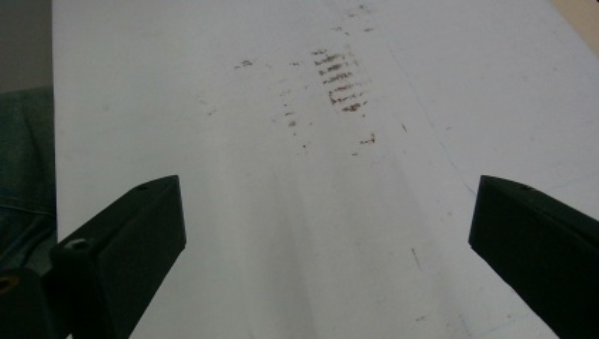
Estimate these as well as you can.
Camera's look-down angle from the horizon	68°
